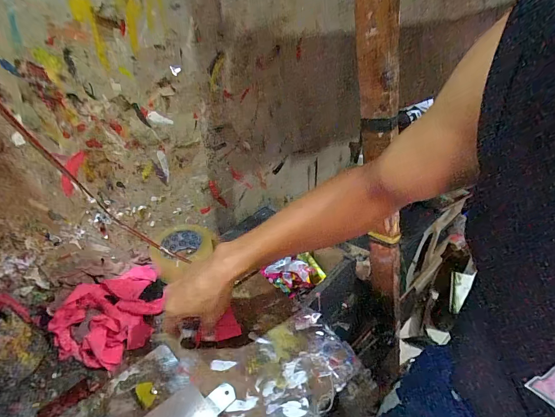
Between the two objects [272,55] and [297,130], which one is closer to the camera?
[272,55]

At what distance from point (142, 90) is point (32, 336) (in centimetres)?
40.0

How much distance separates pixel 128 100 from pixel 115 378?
39.4 centimetres

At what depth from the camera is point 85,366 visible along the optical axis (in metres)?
0.422

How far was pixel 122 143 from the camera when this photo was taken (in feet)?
1.543

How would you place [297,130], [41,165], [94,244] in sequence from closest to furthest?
1. [41,165]
2. [94,244]
3. [297,130]

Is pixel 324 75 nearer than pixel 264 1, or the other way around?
pixel 264 1

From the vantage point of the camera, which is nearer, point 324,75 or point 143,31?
point 143,31

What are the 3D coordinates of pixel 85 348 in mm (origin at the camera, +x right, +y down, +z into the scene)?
(-284, 207, 434)

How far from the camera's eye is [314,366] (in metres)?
0.425

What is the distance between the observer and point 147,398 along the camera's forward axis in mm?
393

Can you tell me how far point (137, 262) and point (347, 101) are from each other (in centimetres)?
58.3

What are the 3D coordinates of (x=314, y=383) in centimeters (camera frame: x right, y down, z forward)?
(4.9, 23.2, 40.8)

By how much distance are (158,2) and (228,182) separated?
1.086ft

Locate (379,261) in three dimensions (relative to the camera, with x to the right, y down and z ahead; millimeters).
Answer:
(193, 102, 605)

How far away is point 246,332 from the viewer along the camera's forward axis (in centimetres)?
46.3

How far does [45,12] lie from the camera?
349mm

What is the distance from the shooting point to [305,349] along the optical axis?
445 mm

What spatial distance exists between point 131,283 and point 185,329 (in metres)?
0.128

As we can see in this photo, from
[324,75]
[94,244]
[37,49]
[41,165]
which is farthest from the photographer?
[324,75]

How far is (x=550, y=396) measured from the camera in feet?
0.801

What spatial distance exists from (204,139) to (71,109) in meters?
0.219

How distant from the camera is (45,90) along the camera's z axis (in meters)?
0.378
